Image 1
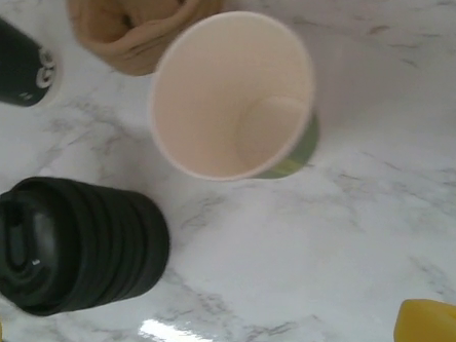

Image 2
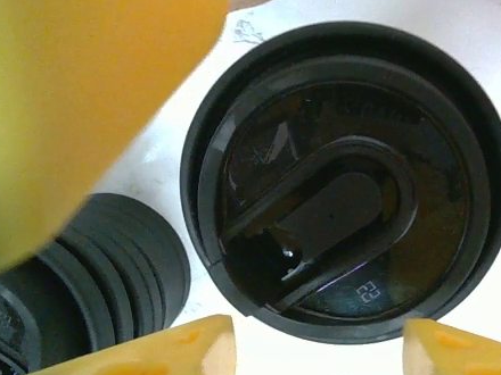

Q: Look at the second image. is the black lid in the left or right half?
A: Right.
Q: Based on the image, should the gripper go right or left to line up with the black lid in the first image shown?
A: Left.
